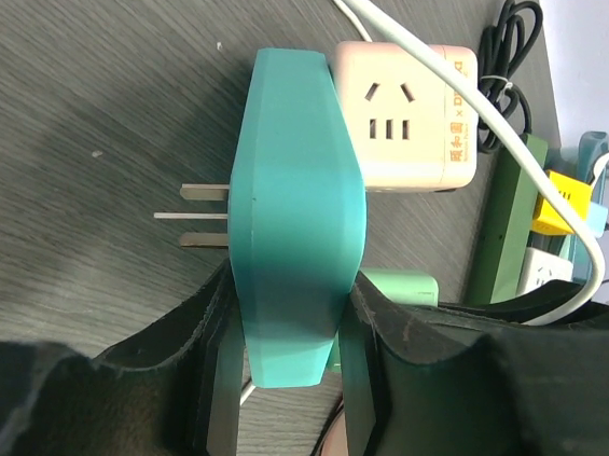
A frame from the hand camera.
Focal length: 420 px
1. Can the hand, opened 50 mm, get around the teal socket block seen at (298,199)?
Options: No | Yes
Yes
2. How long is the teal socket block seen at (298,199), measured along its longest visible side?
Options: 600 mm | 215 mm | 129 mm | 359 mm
129 mm
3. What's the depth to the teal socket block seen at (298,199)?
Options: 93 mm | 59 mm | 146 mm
93 mm
